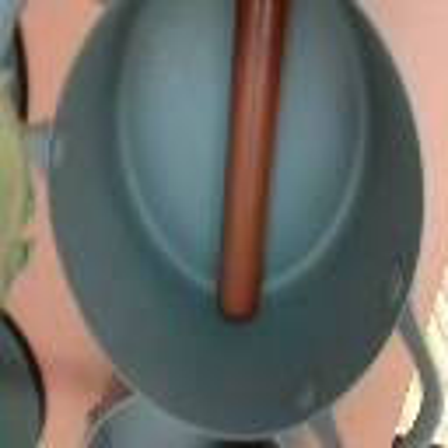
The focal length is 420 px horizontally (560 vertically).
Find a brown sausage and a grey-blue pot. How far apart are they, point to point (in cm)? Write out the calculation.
Brown sausage: pixel (250, 159), depth ≈ 23.9 cm
Grey-blue pot: pixel (334, 159), depth ≈ 25.2 cm
Gap across the image ≈ 5.0 cm
Depth gap = 25.2 − 23.9 = 1.3 cm
Straight-line distance = √(gap across the image² + depth gap²) = √(5.0² + 1.3²) = 5.2 cm
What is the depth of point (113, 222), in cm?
23.8
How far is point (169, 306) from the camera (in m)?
0.255
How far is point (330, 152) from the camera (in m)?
0.251
